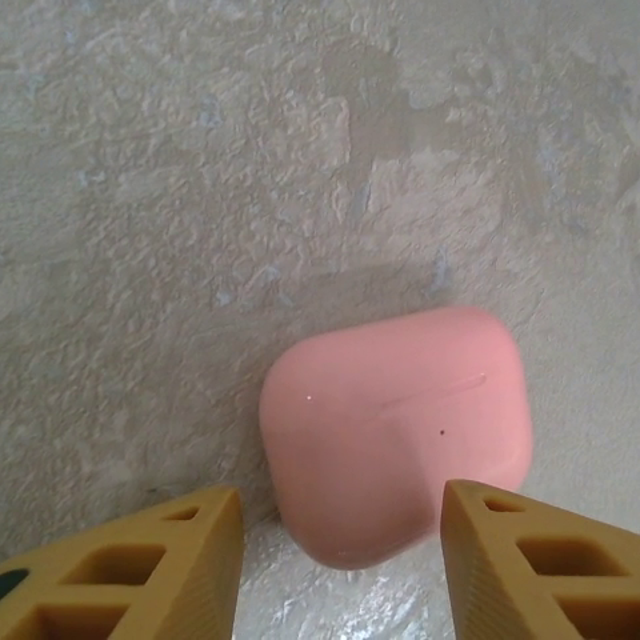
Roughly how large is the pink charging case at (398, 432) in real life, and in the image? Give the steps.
Real size ~ 4.2 cm
Edge pixels: (374, 323), (423, 538)
Size in the image = sqrt((423 - 374)**2 + (538 - 323)**2) = 221 px
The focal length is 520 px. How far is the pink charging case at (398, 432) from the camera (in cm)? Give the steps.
Distance = focal length * real size / size in the image = 520 * 4.2 / 221 = 9.9 cm
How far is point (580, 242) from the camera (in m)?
0.155
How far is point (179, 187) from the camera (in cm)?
10.0
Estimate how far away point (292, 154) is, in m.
0.112
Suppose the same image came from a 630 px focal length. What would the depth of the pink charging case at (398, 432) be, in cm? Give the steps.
Distance = focal length * real size / size in the image = 630 * 4.2 / 221 = 12.0 cm
